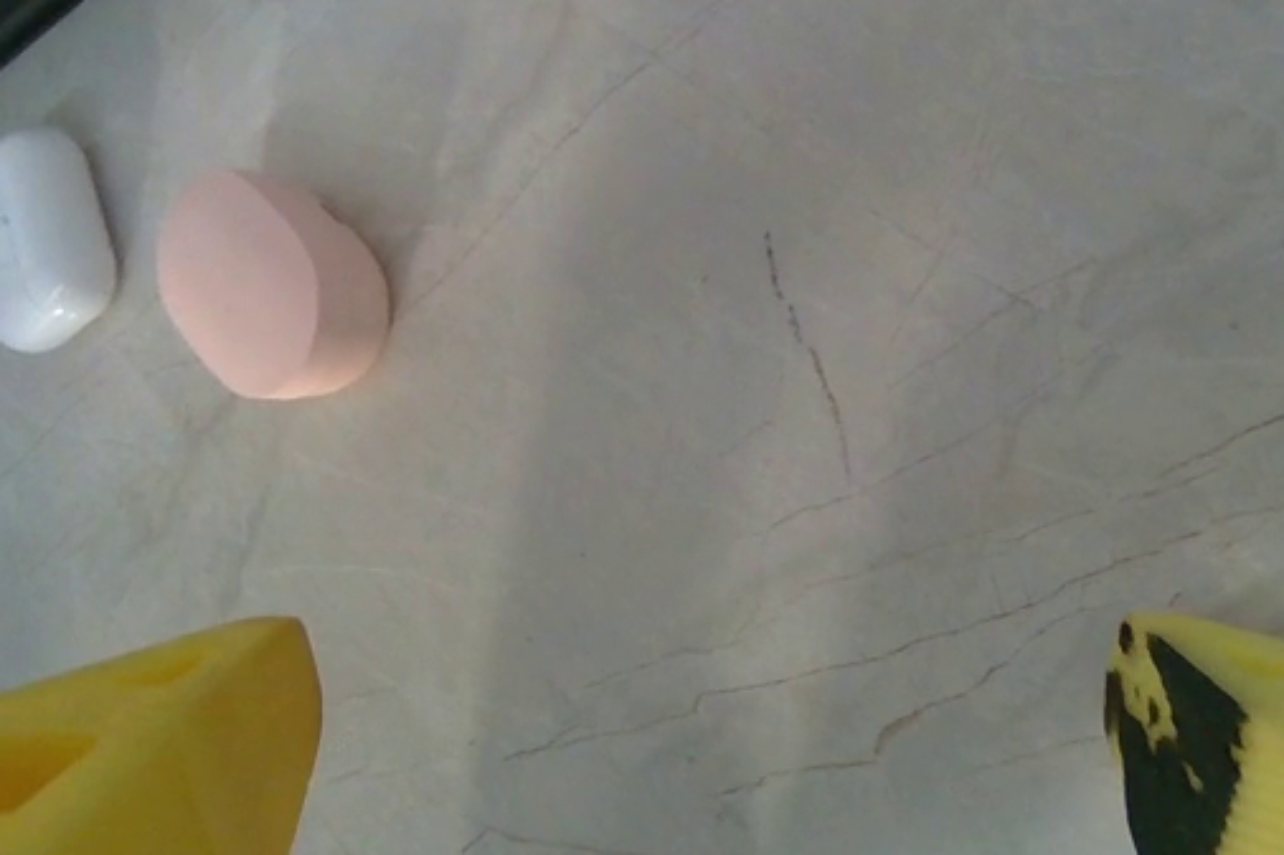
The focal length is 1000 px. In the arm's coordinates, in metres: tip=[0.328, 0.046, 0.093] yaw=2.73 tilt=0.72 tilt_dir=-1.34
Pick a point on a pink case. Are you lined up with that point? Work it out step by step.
Pink case: pixel (275, 290)
Where the gripper would land if lowered straight down: (940, 543)
Error right in the image: about -0.132 m
Error up in the image: about 0.048 m
Image right, in the arm's axes = (cos(yaw), sin(yaw)) = (cos(2.73), sin(2.73)) = (-0.916, 0.400)
Image up, in the arm's axes = (-sin(yaw), cos(yaw)) = (-0.400, -0.916)
Move = error right * image right + error up * image up = -0.132 * (-0.916, 0.400) + 0.048 * (-0.400, -0.916) = (0.102, -0.097) m
New position = tip + move = (0.328, 0.046) + (0.102, -0.097) = (0.430, -0.051) m
Distance to move = sqrt(0.102^2 + (-0.097)^2) = 0.141 m
Lined up (within 0.02 m)? 0.141 >= 0.02, so no
